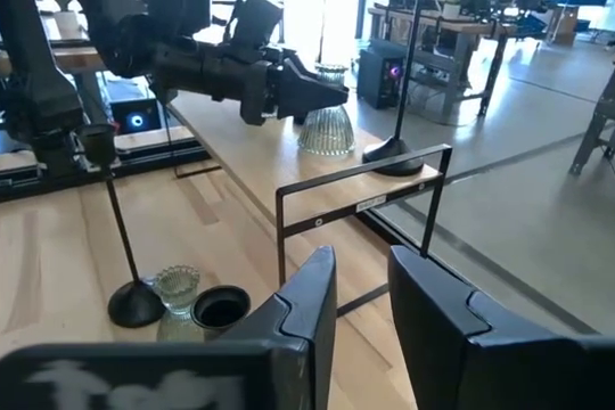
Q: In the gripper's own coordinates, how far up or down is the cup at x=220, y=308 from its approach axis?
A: down: 0.077 metres
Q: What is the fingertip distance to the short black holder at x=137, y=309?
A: 0.369 metres
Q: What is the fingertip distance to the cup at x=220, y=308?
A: 0.137 metres
